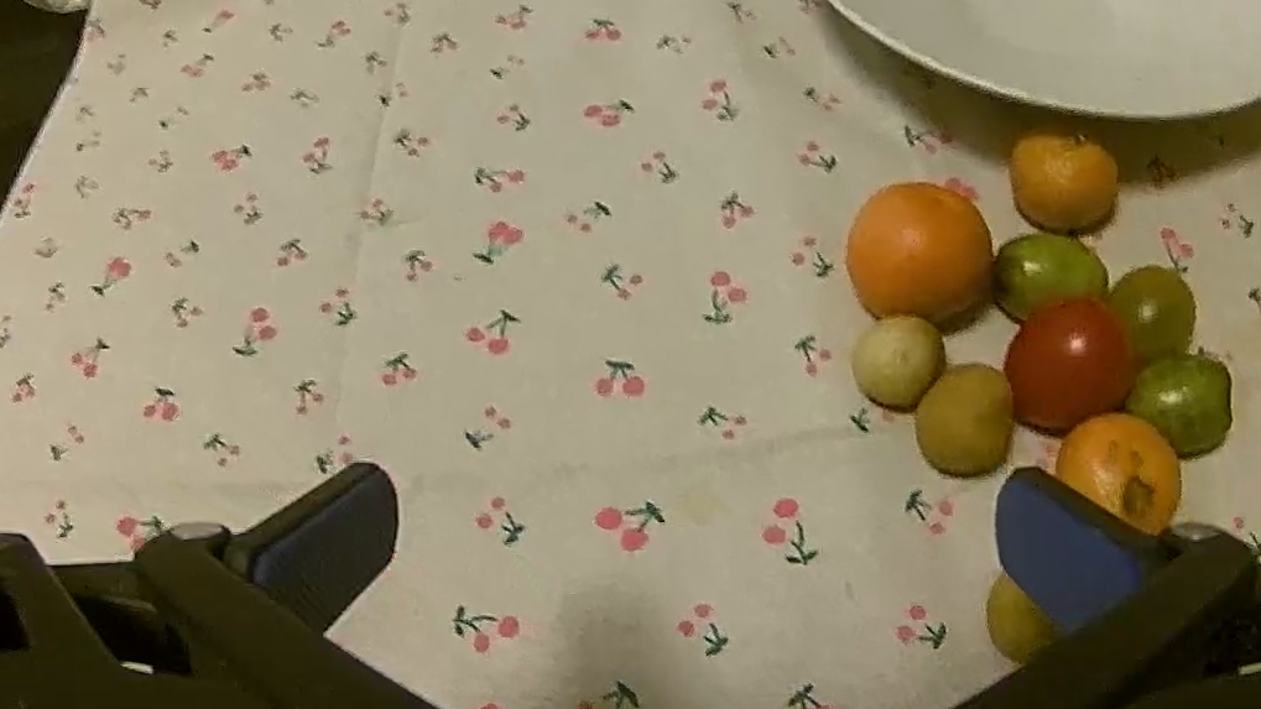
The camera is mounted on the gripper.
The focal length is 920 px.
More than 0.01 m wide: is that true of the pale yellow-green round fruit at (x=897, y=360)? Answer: Yes.
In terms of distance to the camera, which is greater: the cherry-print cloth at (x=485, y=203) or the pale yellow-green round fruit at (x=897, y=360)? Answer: The cherry-print cloth.
